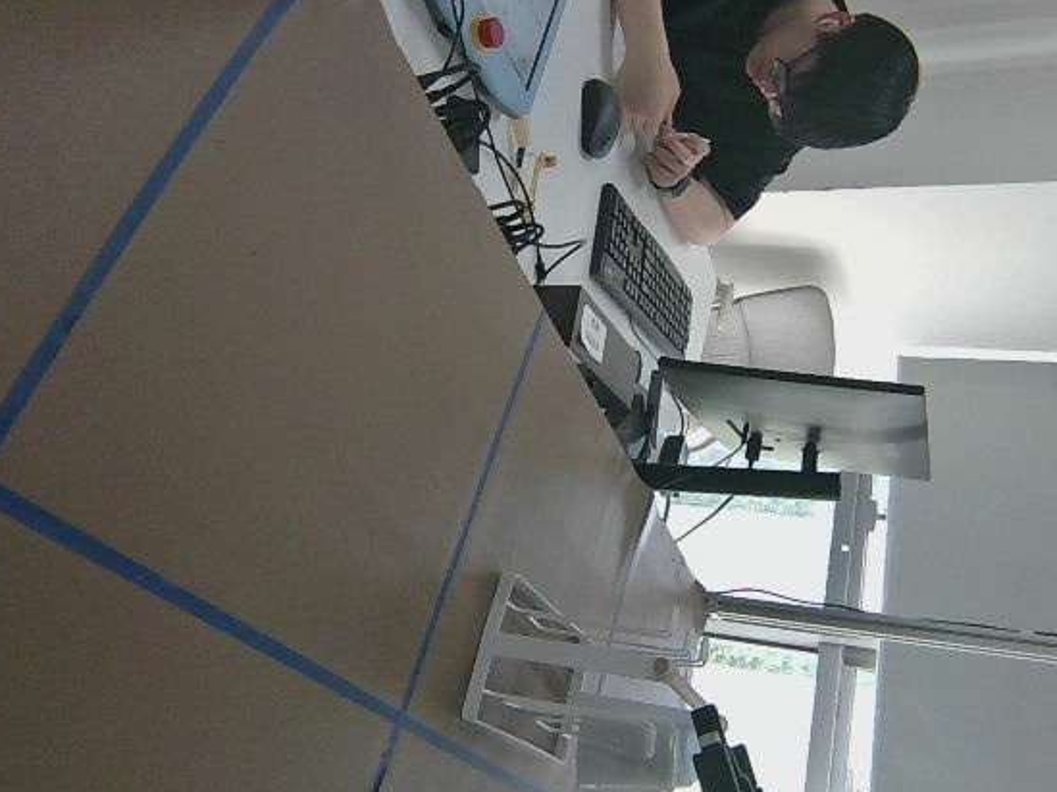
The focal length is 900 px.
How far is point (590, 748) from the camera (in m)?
0.80
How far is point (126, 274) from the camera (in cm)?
44.6
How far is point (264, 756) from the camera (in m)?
0.55
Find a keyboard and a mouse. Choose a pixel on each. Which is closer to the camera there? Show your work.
Keyboard: at (630, 264), depth ≈ 135.1 cm
Mouse: at (601, 106), depth ≈ 120.4 cm
Compare the depths: 120.4 < 135.1
Closer: mouse
